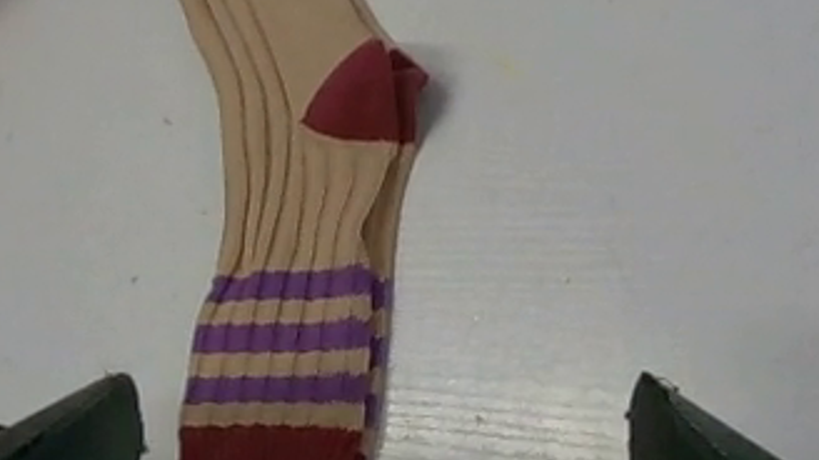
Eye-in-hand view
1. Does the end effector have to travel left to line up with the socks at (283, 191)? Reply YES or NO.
YES
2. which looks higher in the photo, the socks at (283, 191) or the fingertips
The socks at (283, 191) is higher in the photo.
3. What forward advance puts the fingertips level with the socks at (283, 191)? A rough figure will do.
Still 20 cm.
